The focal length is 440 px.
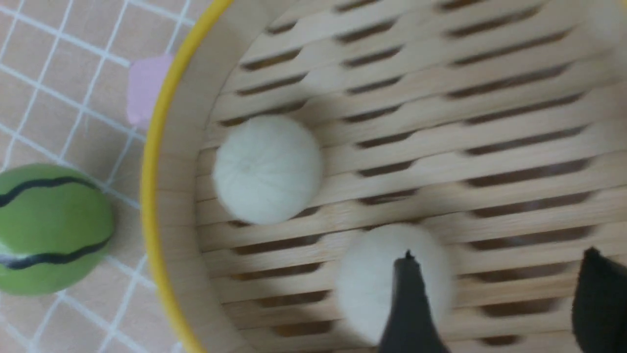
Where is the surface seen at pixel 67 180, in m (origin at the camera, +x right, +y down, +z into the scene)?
(-0.147, -0.002, 0.257)

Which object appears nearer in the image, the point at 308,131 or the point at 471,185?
the point at 471,185

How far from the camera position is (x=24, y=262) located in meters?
0.236

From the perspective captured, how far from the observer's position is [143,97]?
262 mm

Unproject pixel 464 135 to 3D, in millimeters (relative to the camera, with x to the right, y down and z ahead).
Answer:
(67, -23, 209)

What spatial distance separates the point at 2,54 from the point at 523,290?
41.1 cm

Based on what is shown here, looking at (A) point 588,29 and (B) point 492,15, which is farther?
(B) point 492,15

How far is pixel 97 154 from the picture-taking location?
31.5 cm

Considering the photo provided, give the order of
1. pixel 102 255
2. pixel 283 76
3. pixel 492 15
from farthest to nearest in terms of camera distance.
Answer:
pixel 102 255 → pixel 283 76 → pixel 492 15

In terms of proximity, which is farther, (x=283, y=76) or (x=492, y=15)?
(x=283, y=76)

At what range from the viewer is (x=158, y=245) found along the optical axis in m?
0.217

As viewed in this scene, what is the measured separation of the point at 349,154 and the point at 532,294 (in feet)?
0.342

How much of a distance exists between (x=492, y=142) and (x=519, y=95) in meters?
0.024

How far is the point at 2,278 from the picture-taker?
240 mm

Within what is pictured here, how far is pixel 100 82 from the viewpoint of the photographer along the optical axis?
319 mm

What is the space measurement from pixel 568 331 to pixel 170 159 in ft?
0.652

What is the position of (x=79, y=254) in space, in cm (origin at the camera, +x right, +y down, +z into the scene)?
(-13.8, 4.0, 25.4)

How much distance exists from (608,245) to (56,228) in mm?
270

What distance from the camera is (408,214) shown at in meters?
0.214

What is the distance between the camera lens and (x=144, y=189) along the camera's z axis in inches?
8.55

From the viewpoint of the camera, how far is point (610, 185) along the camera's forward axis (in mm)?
181

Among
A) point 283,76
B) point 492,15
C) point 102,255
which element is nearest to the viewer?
point 492,15

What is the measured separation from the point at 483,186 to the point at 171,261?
154mm
